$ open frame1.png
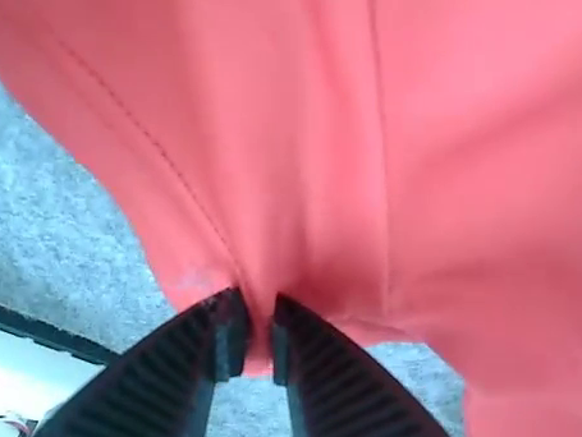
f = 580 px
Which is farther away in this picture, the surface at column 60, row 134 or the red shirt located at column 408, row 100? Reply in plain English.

As for the surface at column 60, row 134 and the red shirt located at column 408, row 100, the farther away is the surface at column 60, row 134.

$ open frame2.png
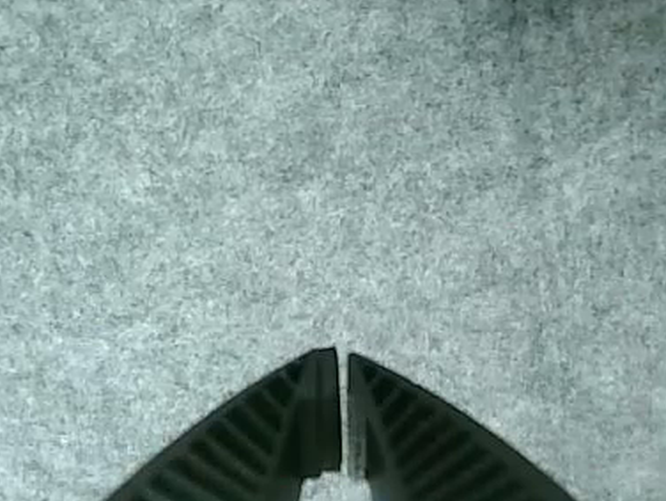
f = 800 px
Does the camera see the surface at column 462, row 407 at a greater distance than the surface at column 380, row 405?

Yep

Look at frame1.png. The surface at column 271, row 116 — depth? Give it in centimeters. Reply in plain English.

The distance between the lens and the surface at column 271, row 116 is 12.5 centimeters.

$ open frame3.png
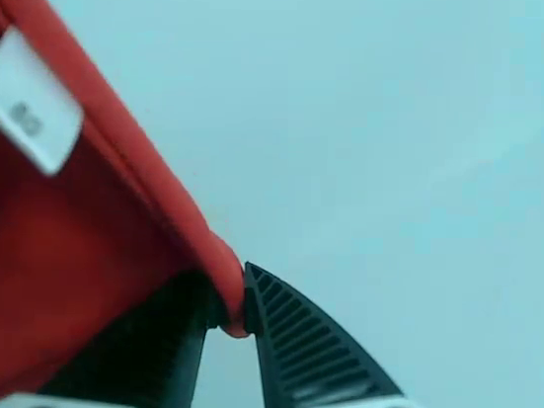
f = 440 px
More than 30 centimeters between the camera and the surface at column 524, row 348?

Yep

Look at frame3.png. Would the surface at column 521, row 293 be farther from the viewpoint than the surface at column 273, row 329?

Yep

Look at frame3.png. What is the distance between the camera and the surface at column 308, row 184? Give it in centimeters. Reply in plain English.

The surface at column 308, row 184 has a depth from the camera of 54.3 centimeters.

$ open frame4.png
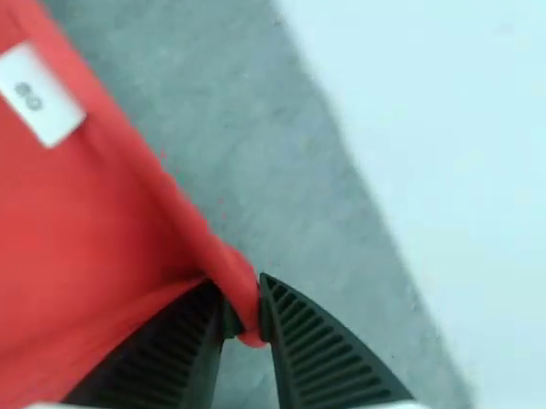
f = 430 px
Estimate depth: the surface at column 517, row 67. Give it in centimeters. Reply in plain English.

From where the picture was taken, the surface at column 517, row 67 is about 27.0 centimeters away.

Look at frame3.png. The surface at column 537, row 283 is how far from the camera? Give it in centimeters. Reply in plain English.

The camera is separated from the surface at column 537, row 283 by 60.6 centimeters.

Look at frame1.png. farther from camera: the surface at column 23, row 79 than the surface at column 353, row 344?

Yep

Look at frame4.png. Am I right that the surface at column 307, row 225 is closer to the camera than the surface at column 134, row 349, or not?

Nope

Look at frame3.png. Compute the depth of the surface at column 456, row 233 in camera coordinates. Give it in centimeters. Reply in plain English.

From where the picture was taken, the surface at column 456, row 233 is about 59.5 centimeters away.

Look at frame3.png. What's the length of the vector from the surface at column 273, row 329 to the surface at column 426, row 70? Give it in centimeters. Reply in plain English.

The real-world distance between the surface at column 273, row 329 and the surface at column 426, row 70 is approximately 48.9 centimeters.

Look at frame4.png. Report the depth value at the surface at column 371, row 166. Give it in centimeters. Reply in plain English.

The surface at column 371, row 166 has a depth from the camera of 37.0 centimeters.

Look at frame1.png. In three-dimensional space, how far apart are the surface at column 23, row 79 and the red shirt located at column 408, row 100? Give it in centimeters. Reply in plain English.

Going straight from the surface at column 23, row 79 to the red shirt located at column 408, row 100 covers 8.9 centimeters.

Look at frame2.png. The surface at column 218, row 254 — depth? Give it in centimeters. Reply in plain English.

The surface at column 218, row 254 appears at a camera distance of 22.8 centimeters.

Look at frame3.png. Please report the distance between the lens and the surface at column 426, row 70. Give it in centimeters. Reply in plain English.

In camera coordinates, the surface at column 426, row 70 has a depth of 51.8 centimeters.

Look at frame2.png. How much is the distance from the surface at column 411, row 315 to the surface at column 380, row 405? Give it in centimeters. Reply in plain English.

A straight line from the surface at column 411, row 315 to the surface at column 380, row 405 would be 10.1 centimeters long.

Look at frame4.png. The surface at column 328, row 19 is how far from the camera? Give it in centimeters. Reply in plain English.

The surface at column 328, row 19 is at a depth of 31.2 centimeters.

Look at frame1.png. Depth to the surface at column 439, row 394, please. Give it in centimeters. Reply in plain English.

Along the camera's viewing axis, the surface at column 439, row 394 is 18.9 centimeters out.

